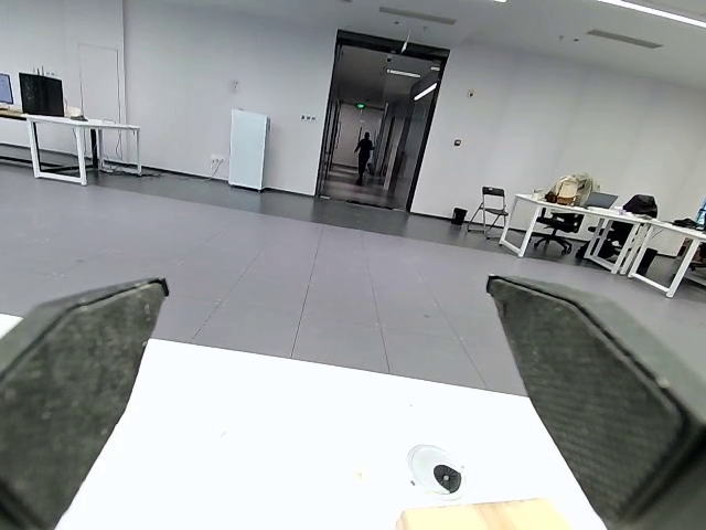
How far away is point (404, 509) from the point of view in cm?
29.2

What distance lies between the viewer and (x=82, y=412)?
64mm

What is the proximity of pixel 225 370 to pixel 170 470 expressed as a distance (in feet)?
0.436

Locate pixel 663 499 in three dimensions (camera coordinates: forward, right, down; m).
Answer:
(0.047, 0.046, 0.032)

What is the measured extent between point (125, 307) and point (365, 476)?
0.311 m

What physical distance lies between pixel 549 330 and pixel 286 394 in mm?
367

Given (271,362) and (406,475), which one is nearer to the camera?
(406,475)

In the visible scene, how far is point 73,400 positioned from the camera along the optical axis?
0.202 ft

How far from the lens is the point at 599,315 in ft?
0.203

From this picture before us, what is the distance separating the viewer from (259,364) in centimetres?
43.1

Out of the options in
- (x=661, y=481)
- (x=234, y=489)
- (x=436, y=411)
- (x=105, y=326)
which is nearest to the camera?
(x=661, y=481)

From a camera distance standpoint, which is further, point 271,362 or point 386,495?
point 271,362

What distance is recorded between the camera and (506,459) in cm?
36.5

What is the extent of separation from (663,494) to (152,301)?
0.108 metres

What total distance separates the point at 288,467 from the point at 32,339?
0.310 meters

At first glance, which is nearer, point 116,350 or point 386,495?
point 116,350

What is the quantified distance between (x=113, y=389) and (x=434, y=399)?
41.7cm

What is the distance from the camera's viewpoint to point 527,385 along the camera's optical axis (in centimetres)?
8.1

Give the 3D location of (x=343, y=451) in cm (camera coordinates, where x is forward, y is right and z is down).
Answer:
(33.9, -0.1, 17.9)

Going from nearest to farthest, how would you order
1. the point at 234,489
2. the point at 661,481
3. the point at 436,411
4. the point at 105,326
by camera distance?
the point at 661,481 < the point at 105,326 < the point at 234,489 < the point at 436,411

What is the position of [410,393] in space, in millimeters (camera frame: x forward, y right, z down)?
(433, 86, 155)

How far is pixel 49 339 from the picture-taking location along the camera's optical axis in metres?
0.056

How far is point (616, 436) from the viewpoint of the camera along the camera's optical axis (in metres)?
0.055
